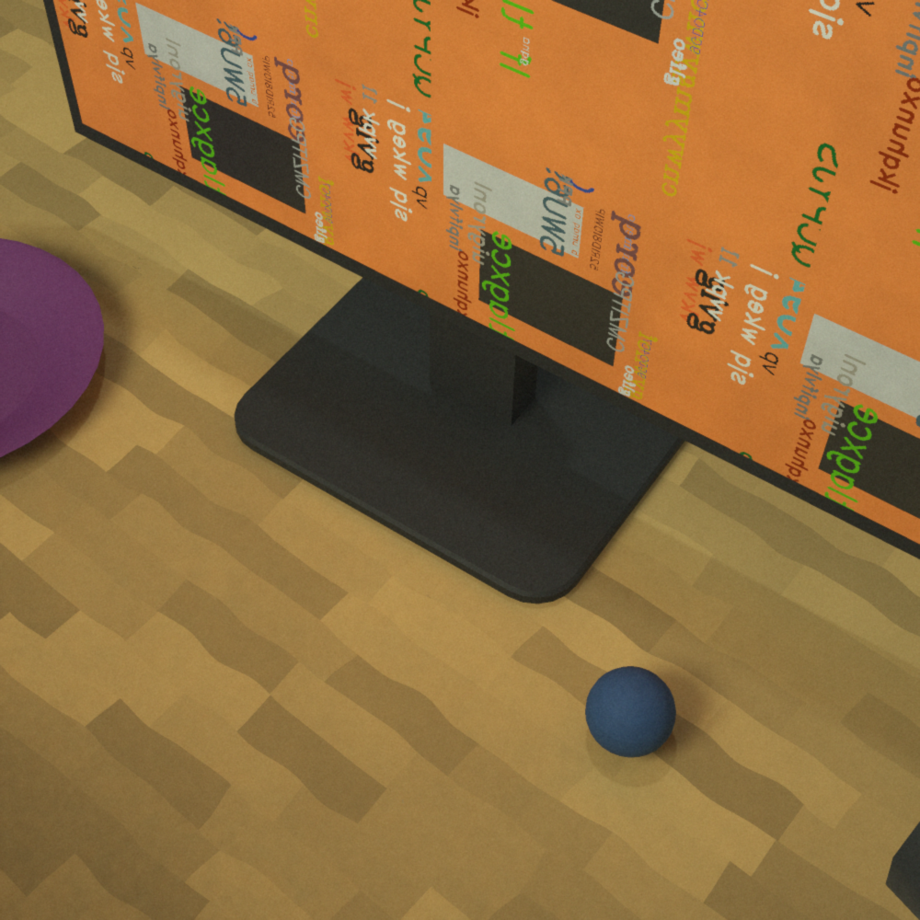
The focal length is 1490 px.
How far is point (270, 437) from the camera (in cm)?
82.1
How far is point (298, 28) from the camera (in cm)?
69.2
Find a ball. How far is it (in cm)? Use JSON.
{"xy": [630, 711], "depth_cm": 68.6}
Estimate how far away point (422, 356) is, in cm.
85.9
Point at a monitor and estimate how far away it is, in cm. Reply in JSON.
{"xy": [555, 240], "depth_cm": 68.8}
